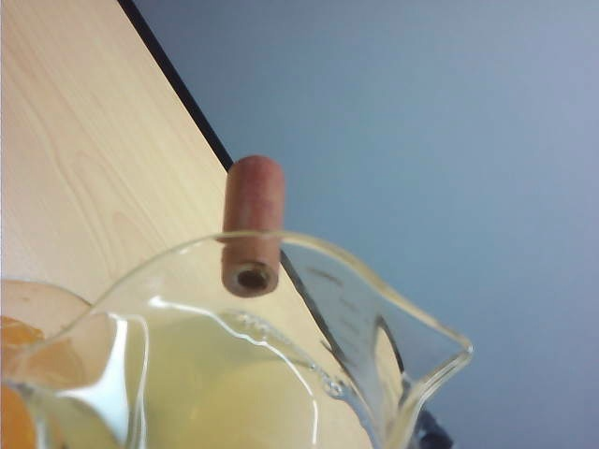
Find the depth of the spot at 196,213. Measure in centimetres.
roughly 48 centimetres

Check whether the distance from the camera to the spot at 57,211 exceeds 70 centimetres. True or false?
false

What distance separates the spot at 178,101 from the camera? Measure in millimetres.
roughly 565 millimetres

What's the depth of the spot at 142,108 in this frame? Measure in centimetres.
roughly 50 centimetres

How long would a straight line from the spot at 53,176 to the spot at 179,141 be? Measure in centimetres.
roughly 18 centimetres

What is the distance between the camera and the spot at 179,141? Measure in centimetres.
roughly 53 centimetres

